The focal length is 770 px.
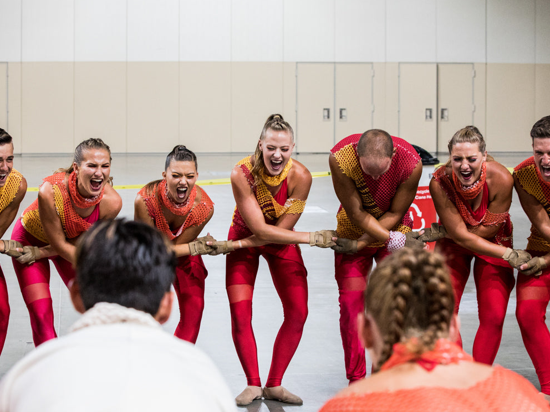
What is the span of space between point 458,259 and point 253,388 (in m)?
1.48

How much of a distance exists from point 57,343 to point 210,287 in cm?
613

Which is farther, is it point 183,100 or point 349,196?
point 183,100

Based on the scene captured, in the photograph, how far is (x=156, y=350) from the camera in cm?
164

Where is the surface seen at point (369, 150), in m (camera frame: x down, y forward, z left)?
(-0.33, 4.54, -0.55)

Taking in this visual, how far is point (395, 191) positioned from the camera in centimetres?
489

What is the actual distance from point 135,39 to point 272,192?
17.1 metres

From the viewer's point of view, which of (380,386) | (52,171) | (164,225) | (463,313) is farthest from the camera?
(52,171)

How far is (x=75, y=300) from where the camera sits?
1.99 meters

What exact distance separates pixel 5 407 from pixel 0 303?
3191mm

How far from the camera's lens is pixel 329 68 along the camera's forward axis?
2173 cm

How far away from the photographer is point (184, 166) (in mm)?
4579

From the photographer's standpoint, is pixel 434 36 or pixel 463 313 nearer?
pixel 463 313

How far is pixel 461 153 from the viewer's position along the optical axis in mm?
4455

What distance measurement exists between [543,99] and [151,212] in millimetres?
20105

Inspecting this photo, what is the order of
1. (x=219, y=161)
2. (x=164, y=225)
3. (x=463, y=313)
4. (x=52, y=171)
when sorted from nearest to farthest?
(x=164, y=225) → (x=463, y=313) → (x=52, y=171) → (x=219, y=161)

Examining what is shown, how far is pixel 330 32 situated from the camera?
21457 millimetres

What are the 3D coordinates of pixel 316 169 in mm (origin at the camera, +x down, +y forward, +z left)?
(-837, 17803, -951)

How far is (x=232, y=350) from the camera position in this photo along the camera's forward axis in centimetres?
564

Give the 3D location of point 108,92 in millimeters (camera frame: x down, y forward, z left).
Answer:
(-3144, 21261, 4583)

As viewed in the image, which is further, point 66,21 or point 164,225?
point 66,21

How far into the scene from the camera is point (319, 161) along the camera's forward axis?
801 inches

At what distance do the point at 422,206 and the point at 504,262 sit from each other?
10.6 feet
